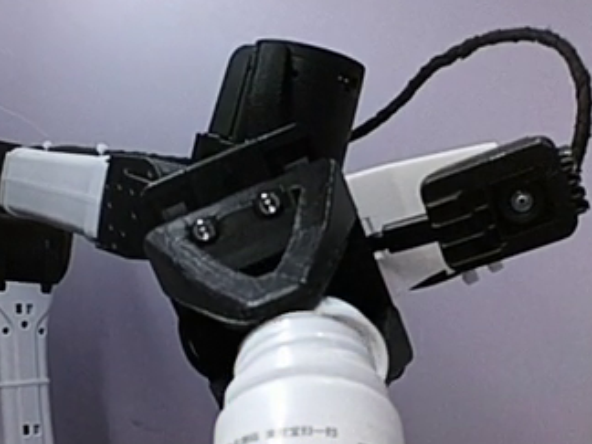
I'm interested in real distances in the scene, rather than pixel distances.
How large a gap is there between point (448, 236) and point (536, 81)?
633 millimetres

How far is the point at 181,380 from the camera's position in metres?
0.717

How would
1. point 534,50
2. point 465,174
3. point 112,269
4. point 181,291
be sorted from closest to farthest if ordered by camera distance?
point 181,291, point 465,174, point 112,269, point 534,50

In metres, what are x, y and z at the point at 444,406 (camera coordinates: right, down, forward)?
(0.194, 0.243, 0.775)

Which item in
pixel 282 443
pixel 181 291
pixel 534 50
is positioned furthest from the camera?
pixel 534 50

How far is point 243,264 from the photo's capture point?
181mm

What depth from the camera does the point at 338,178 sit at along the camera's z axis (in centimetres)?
18.5

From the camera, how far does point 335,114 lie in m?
0.282

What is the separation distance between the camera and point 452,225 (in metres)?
0.206

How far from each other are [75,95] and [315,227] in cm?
58.0

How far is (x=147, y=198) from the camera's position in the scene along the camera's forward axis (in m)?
0.208

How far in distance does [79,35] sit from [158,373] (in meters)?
0.403

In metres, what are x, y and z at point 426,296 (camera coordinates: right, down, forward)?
(0.162, 0.093, 0.756)

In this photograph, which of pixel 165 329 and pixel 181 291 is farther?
pixel 165 329

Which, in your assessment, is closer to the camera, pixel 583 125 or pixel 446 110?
pixel 583 125

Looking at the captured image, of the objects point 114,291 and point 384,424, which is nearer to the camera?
point 384,424

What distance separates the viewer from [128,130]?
0.674 metres

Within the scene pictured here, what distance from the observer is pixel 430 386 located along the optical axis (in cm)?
76.9

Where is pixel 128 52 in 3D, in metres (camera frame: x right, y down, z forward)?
(-0.189, -0.191, 0.665)

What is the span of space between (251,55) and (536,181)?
15.3 centimetres

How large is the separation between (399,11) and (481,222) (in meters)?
0.575

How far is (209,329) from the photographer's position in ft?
0.651

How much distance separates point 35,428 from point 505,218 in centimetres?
44.0
